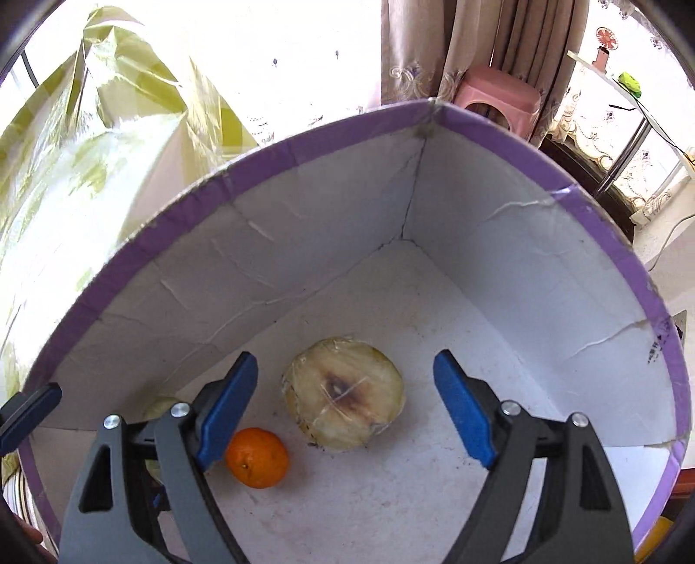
distance from camera to the pink stool at x=500, y=96? (Unit: centimetres)
Answer:
57.3
Distance of the wrapped yellowish cut fruit at x=343, y=393 from the lens? (Unit: centimetres)
Answer:
12.6
The point at x=476, y=306 and the wrapped yellowish cut fruit at x=343, y=393: distance? (Unit: centimetres)
Answer:
11.0
Camera-to-orange at x=259, y=451 range? (Unit: centimetres)
Answer:
11.6
Which is farther out, the point at x=211, y=451 or the point at x=476, y=306?
Answer:
point at x=476, y=306
How far is the pink stool at x=500, y=96 away from the point at x=245, y=329? (Unit: centimetres)
Answer:
92.6
How far into the scene is the point at x=301, y=198, counting from the camera? (Unit: centimetres)
Answer:
9.6
Depth reading at the point at x=272, y=276? (Unit: centimetres)
Answer:
12.4
